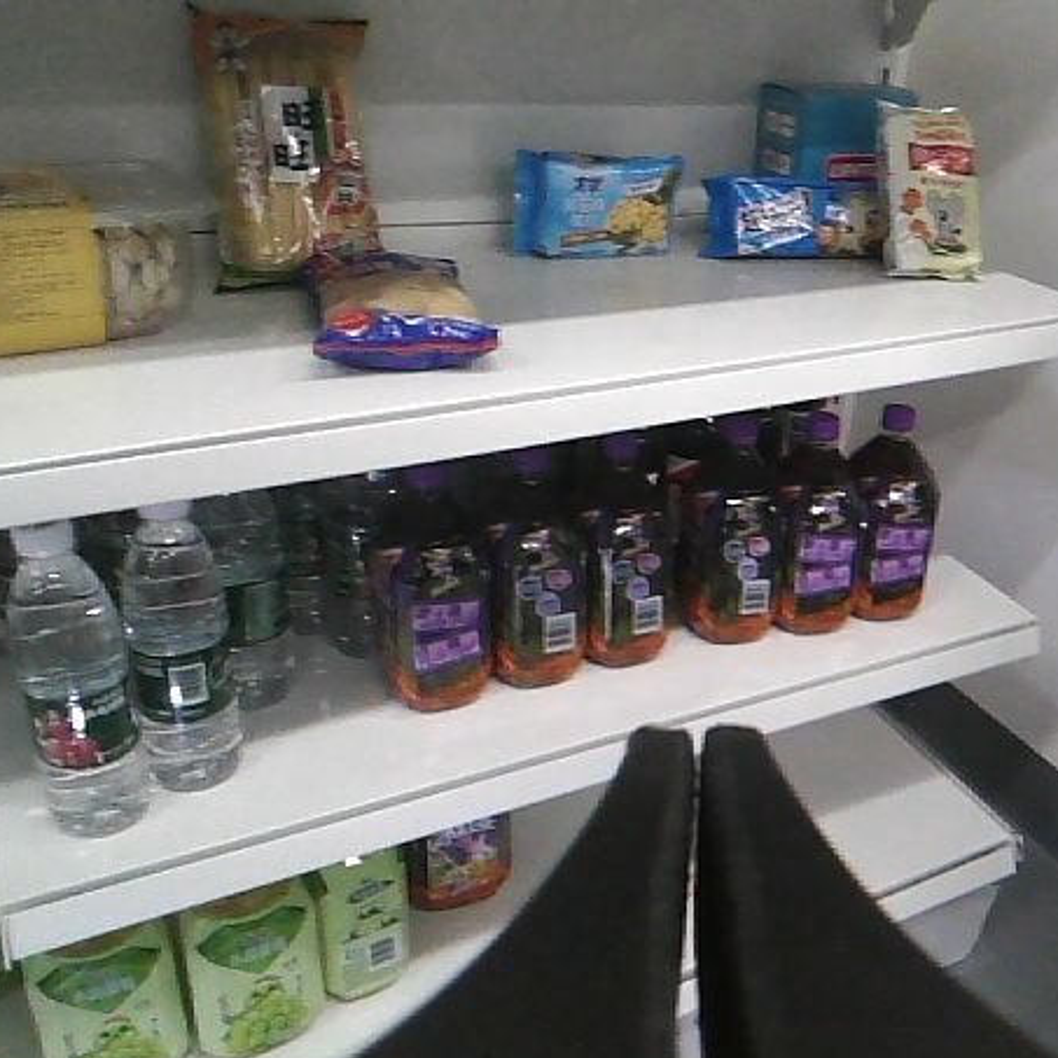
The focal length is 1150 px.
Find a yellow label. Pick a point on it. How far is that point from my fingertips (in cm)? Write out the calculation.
Where the fingertips would meet: at (699, 809), depth: about 12.0 cm
Yellow label: at (24, 227), depth: about 69.4 cm
Forward = object depth - fingertip depth = 69.4 - 12.0 = 57.4 cm
Right of the fingertips: about -40.0 cm
Down from the fingertips: about -20.4 cm
Distance = sqrt(forward^2 + right^2 + down^2) = sqrt(57.4^2 + (-40.0)^2 + (-20.4)^2) = 72.9 cm
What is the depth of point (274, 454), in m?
0.670
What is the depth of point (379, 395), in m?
0.717
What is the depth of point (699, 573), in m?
1.011
